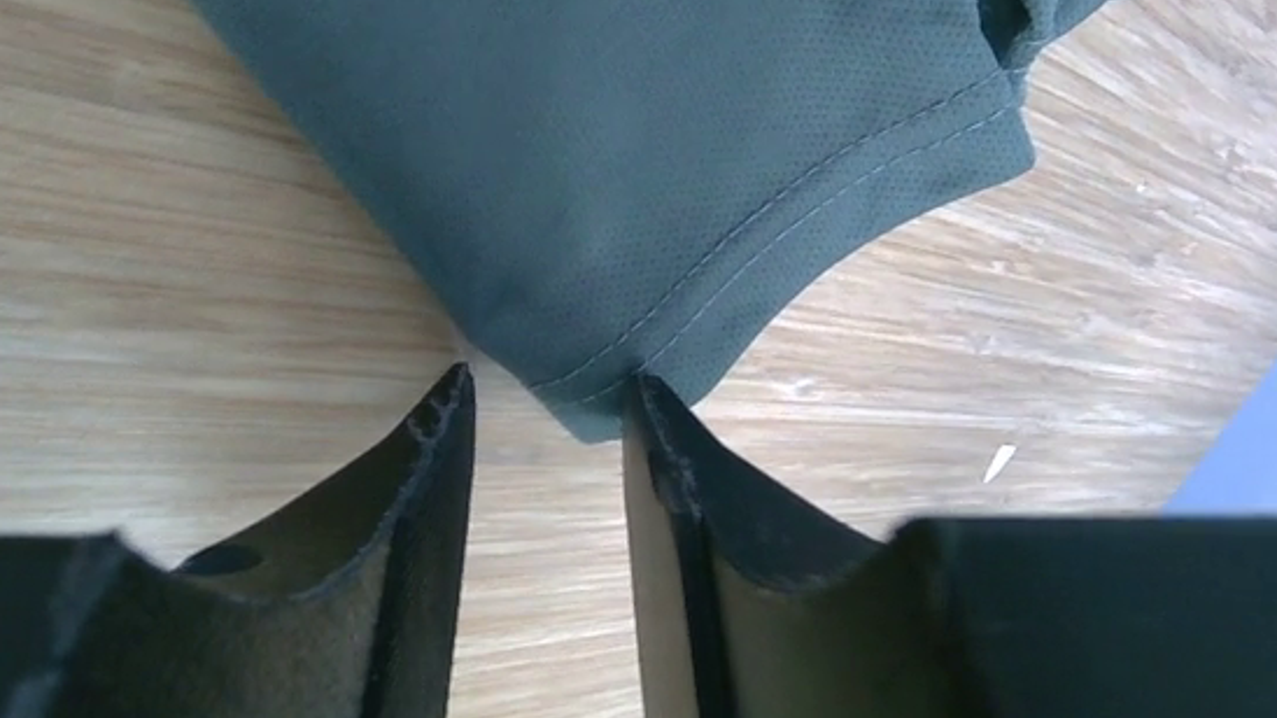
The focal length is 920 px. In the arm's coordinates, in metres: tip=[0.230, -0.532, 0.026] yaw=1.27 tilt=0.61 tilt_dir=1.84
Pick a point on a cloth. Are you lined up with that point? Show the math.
Cloth: at (651, 10)
Spot straight below the gripper: (550, 394)
Offset right in the image ≈ 0.018 m
Offset up in the image ≈ 0.060 m
Image right, in the arm's axes = (cos(yaw), sin(yaw)) = (cos(1.27), sin(1.27)) = (0.296, 0.955)
Image up, in the arm's axes = (-sin(yaw), cos(yaw)) = (-0.955, 0.296)
Move = offset right · image right + offset up · image up = 0.018 · (0.296, 0.955) + 0.060 · (-0.955, 0.296) = (-0.052, 0.035) m
New position = tip + move = (0.230, -0.532) + (-0.052, 0.035) = (0.178, -0.497) m
Distance to move = √((-0.052)² + 0.035²) = 0.063 m
Lined up (within 0.02 m)? 0.063 ≥ 0.02, so no
